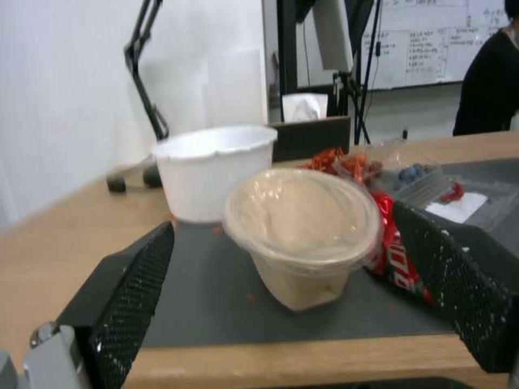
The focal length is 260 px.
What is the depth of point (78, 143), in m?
0.824
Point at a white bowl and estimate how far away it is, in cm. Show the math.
Pixel: (217, 170)
Edges: (162, 184), (271, 165)
Size in pixels = √((271 − 162)² + (184 − 165)²) = 111 px
Actual size ≈ 18.0 cm
Distance from the camera = focal length × actual size / size in pixels = 260 × 18.0 / 111 = 42.2 cm
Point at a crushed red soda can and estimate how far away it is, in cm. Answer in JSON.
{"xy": [397, 259], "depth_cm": 24.1}
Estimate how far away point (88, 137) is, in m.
0.820
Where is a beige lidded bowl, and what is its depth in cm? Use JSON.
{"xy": [303, 233], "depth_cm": 27.2}
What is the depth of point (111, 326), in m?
0.073
